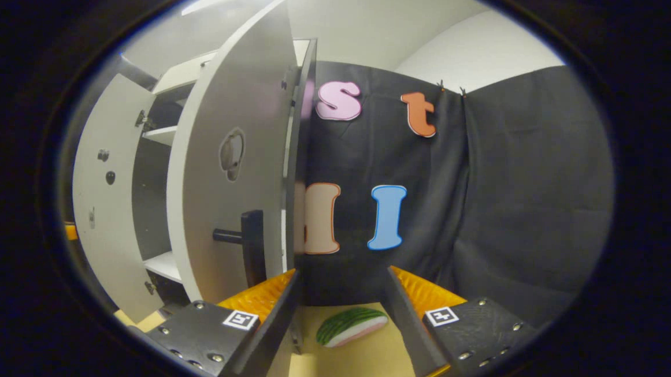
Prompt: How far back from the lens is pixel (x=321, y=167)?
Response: 70.6 cm.

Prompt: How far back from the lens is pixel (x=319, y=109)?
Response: 70.8 cm.

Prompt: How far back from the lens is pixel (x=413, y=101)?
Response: 78.7 cm.

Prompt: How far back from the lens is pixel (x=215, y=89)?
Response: 9.7 cm.

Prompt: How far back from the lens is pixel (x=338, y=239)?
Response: 72.3 cm.

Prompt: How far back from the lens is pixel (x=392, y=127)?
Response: 76.1 cm.

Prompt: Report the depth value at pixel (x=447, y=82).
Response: 99.6 cm.

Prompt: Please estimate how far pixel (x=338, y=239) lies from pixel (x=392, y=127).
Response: 59.6 cm.

